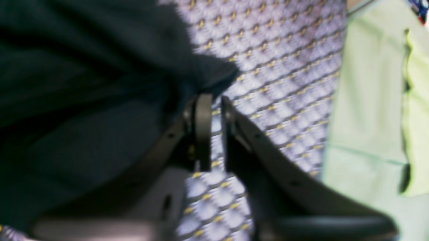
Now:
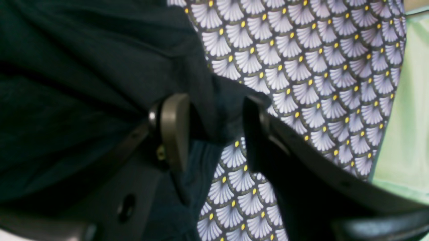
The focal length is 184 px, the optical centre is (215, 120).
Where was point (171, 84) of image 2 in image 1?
[158, 61]
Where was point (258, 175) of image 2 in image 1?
hidden
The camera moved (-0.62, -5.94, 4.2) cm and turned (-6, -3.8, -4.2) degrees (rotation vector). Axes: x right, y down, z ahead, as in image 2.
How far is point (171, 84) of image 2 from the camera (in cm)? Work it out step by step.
Same point in image 1: (158, 61)
Lens distortion: small
Without the rotation = (158, 61) rotated by (6, 3.8, 4.2) degrees = (174, 36)
Parallax in y = 36 − 84 = -48 px
Pixels from centre = 36 − 120 = -84 px
Depth = (focal length × move down − pixels from centre × move ahead) ÷ parallax = (184 × (-5.94) − (-84) × 4.2) ÷ (-48) = (-1092.96 − (-352.8)) ÷ (-48) = -740.16 ÷ (-48) = 15.4 cm
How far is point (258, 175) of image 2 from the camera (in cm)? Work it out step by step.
Same point in image 1: hidden, so can't triangulate
Depth ≈ 20.5 cm
